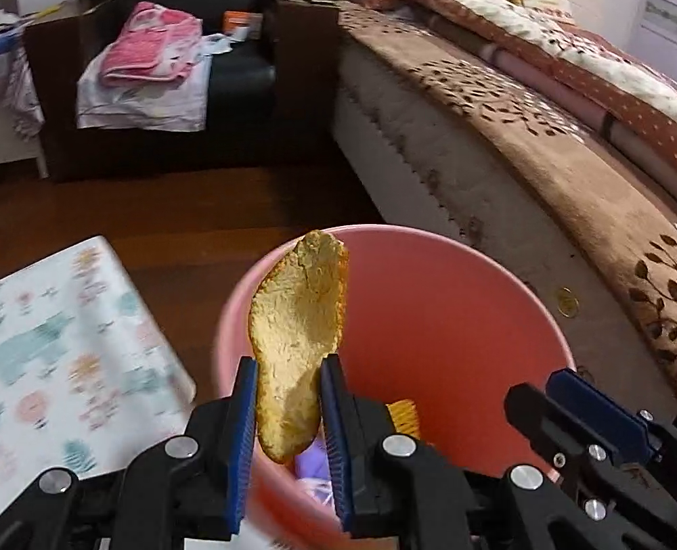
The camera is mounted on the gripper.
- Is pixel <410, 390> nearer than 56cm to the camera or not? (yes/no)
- yes
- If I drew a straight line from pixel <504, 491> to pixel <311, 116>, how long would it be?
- My estimate is 125.0cm.
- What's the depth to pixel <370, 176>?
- It's 106.4cm away.
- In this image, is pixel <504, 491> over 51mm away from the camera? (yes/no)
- yes
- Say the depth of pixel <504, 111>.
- Roughly 64.4cm.
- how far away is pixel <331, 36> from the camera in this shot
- Approximately 104.1cm.
